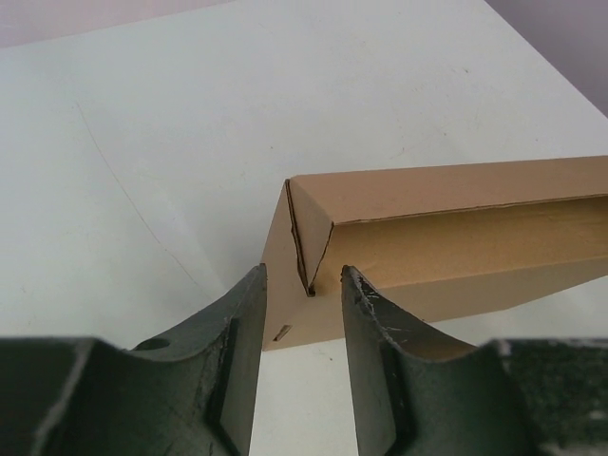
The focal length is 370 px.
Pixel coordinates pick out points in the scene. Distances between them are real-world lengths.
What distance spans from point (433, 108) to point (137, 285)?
16.67 inches

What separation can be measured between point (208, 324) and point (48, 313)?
28.6cm

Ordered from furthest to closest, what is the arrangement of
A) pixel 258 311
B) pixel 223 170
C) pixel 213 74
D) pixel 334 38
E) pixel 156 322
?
pixel 334 38 → pixel 213 74 → pixel 223 170 → pixel 156 322 → pixel 258 311

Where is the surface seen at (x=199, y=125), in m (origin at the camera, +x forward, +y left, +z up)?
(0.409, 0.119, 0.116)

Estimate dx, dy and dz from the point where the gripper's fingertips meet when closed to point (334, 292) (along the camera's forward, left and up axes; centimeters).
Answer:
(3.0, -1.5, -1.2)

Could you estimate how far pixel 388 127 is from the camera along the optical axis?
1.537ft

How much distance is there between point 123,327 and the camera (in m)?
0.307

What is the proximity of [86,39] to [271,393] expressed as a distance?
0.436 meters

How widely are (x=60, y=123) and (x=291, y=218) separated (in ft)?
1.065

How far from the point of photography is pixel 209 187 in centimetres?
38.0

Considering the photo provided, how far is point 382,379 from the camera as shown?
0.072 meters

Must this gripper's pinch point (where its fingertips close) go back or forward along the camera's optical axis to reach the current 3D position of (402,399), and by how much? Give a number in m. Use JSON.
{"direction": "back", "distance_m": 0.090}

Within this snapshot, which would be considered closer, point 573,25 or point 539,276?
point 539,276

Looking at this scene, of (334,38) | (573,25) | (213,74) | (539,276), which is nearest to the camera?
(539,276)

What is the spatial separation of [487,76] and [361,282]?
1.845 feet

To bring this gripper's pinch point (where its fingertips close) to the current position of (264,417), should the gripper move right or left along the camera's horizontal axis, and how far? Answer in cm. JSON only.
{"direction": "left", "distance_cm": 3.3}

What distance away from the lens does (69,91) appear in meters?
0.391

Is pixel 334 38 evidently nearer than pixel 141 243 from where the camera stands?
No

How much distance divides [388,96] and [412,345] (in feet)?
1.555

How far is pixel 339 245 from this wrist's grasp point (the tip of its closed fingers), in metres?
0.046

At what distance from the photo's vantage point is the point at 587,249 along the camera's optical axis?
21.8 centimetres

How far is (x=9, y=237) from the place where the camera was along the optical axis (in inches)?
12.50

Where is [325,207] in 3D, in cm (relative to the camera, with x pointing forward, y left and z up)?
(16.0, -0.8, 1.0)

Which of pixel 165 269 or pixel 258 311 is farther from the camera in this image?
pixel 165 269

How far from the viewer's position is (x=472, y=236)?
0.688ft

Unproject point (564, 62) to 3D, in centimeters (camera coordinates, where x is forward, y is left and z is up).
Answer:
(64.7, -45.3, 29.7)

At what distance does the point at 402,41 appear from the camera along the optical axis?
549mm
